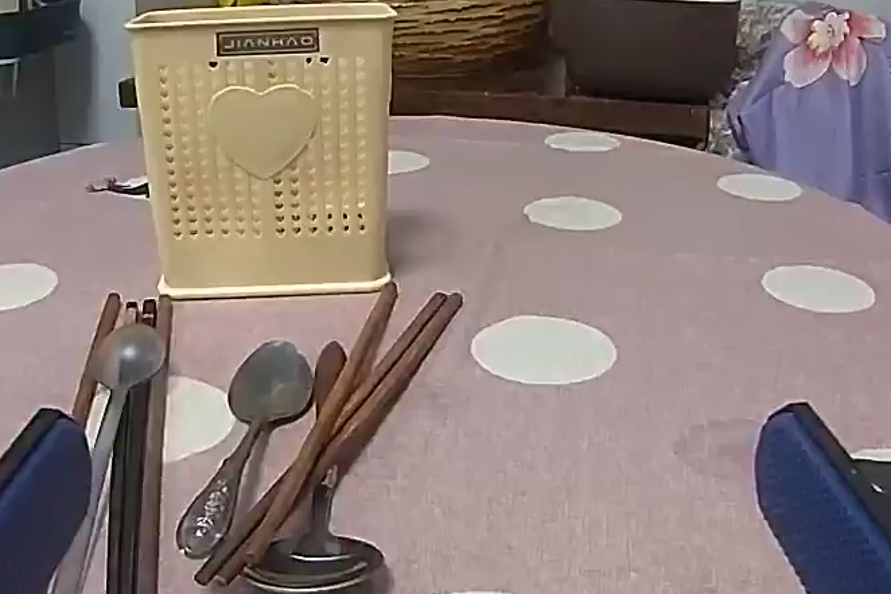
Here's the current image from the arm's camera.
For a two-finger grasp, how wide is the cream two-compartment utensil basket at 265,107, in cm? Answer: 13.1 centimeters.
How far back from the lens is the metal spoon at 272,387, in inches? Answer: 13.4 inches.
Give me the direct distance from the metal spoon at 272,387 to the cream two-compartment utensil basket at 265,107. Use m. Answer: 0.153 meters.
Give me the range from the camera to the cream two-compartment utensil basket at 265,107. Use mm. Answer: 426 millimeters.
